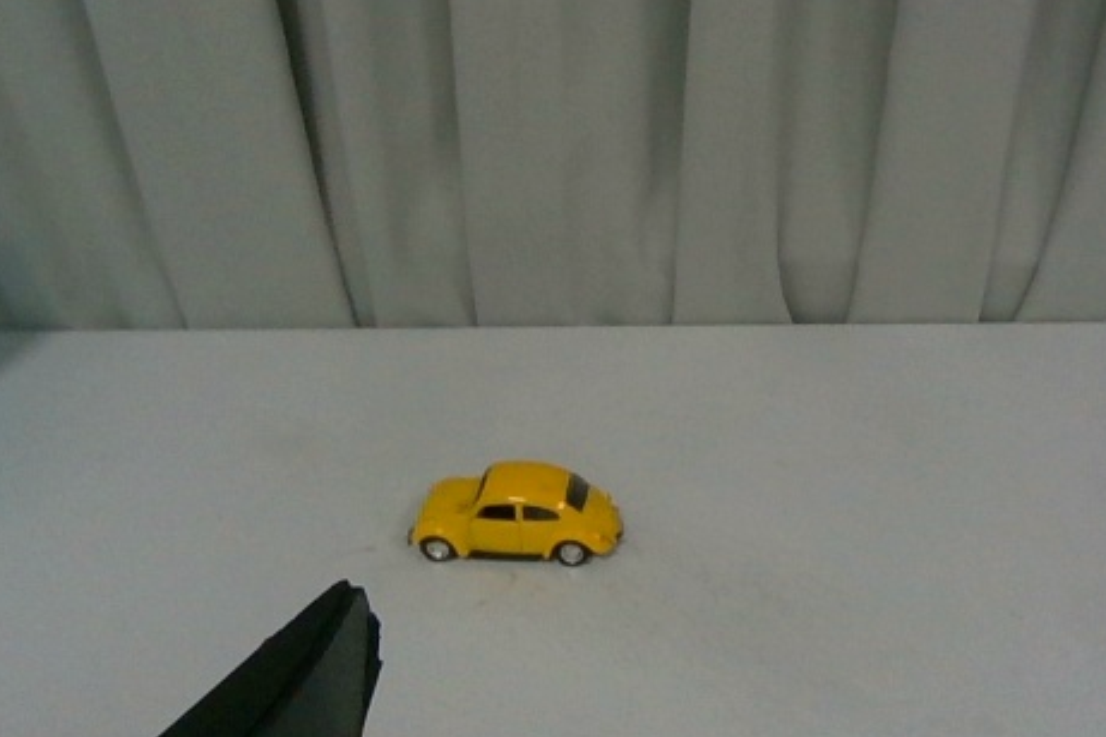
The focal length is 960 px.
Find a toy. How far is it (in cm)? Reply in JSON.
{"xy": [529, 507], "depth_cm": 46.6}
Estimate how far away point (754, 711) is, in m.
0.413
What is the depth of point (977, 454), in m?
0.578
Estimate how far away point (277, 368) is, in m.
0.683
